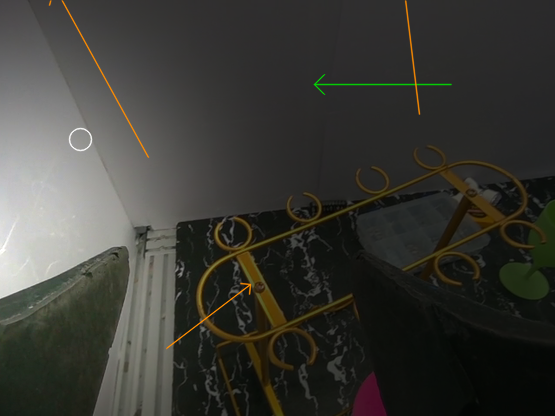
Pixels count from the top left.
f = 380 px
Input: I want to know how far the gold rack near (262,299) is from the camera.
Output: 30.4 cm
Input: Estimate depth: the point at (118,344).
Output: 64.1 cm
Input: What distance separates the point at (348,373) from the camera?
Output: 58.4 cm
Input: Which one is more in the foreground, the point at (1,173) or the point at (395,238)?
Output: the point at (1,173)
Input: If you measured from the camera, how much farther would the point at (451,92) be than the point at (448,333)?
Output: 60.0 cm
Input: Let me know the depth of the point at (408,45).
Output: 60.6 cm
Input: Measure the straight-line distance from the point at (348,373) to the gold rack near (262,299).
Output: 35.4 cm
